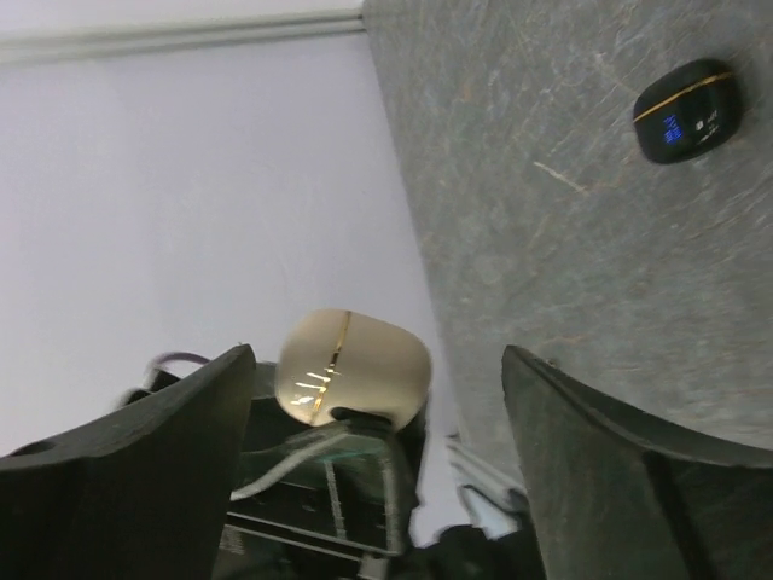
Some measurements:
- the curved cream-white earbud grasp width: 2.7 centimetres.
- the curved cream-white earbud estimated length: 4.5 centimetres.
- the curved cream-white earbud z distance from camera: 13.2 centimetres.
